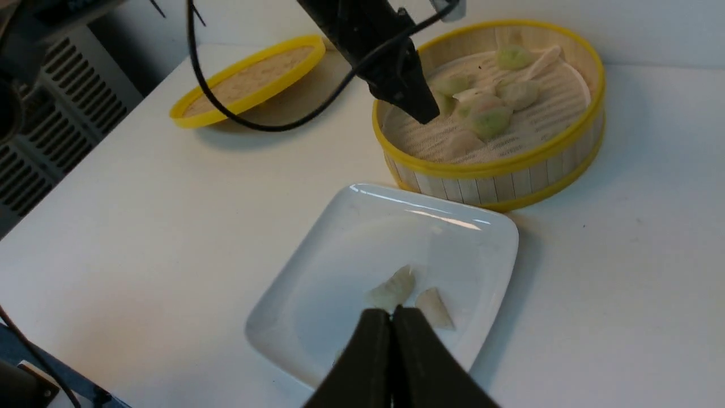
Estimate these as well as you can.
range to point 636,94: 61 centimeters
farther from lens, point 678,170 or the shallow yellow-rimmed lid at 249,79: The shallow yellow-rimmed lid at 249,79
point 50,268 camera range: 73 centimeters
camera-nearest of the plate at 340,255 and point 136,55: The plate at 340,255
